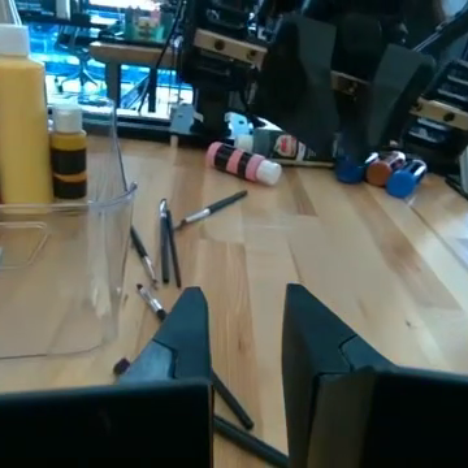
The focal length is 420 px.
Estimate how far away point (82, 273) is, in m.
0.23
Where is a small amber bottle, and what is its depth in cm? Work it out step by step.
Position in the image: (69, 142)
Opposite edges: (50, 150), (86, 150)
Apparent size = 86 - 50 = 36 px
Actual size ≈ 3.3 cm
Distance from the camera = focal length * actual size / apparent size = 420 * 3.3 / 36 = 38.5 cm
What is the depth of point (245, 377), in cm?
25.6
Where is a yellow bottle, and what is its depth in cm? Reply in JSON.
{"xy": [14, 73], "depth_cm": 33.8}
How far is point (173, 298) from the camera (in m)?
0.32
